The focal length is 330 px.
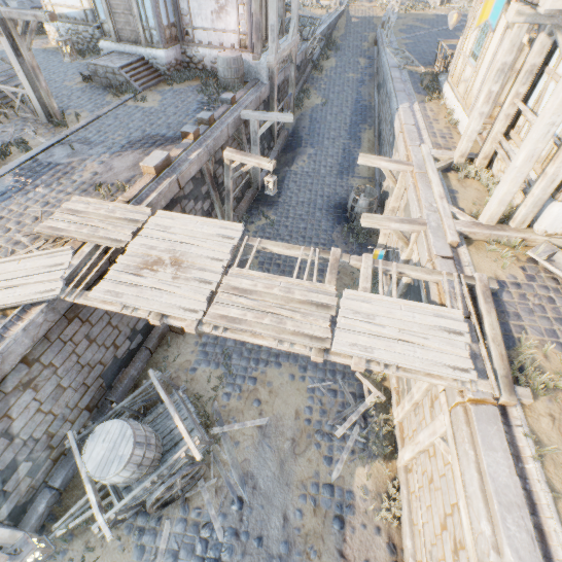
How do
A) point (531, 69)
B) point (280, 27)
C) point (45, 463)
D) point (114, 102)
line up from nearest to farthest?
1. point (45, 463)
2. point (531, 69)
3. point (114, 102)
4. point (280, 27)

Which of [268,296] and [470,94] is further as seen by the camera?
[470,94]

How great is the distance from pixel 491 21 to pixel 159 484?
27.9ft

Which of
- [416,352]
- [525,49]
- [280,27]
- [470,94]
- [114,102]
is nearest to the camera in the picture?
[416,352]

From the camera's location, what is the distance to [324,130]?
15.8 meters

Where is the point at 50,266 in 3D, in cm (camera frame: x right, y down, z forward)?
(-428, -30, 606)

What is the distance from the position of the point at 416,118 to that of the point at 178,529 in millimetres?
12942

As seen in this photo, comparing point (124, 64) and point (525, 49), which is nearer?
point (525, 49)

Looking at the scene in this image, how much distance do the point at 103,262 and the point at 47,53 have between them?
1579cm

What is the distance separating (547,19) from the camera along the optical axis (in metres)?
4.38

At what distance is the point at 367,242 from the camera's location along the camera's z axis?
11.8 metres

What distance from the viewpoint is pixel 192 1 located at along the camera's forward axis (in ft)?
38.3

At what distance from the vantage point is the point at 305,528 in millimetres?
6604

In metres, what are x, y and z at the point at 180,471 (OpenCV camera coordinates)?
(-1.82, 3.43, 6.13)

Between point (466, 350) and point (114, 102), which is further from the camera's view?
point (114, 102)

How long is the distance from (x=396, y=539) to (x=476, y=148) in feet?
33.1

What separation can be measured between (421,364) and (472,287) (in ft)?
7.40

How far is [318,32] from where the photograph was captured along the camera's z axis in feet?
58.7

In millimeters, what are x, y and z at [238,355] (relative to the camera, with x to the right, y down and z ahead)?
(-1144, 1955, 8868)

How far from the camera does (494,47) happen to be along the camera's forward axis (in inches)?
355

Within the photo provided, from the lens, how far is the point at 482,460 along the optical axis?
4332 millimetres

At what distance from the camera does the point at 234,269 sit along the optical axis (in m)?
6.04

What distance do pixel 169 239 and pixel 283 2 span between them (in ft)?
41.2
